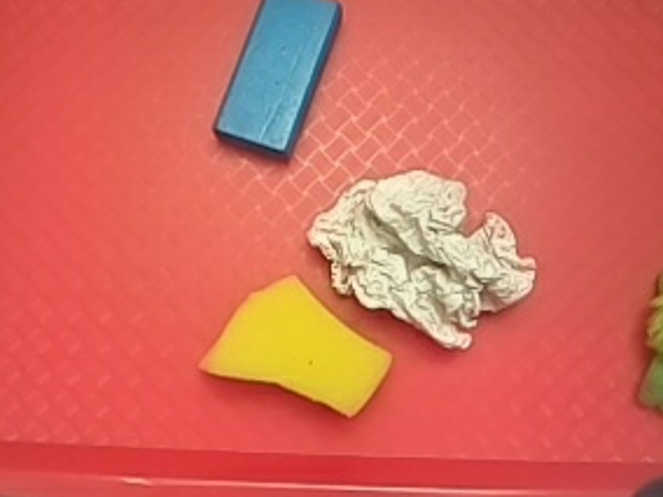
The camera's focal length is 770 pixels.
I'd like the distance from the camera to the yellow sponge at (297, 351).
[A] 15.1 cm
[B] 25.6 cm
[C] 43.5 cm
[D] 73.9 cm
[B]
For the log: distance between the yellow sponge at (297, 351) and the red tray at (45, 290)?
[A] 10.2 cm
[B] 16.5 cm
[A]
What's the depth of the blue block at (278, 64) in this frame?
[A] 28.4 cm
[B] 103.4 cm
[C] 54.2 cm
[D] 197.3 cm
[A]
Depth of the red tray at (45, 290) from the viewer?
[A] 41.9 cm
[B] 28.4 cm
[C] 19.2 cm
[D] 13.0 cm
[B]
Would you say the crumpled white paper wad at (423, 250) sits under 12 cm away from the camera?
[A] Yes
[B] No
[B]
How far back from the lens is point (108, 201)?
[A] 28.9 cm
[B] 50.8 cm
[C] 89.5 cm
[A]
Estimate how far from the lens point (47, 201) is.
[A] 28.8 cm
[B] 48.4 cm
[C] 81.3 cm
[A]
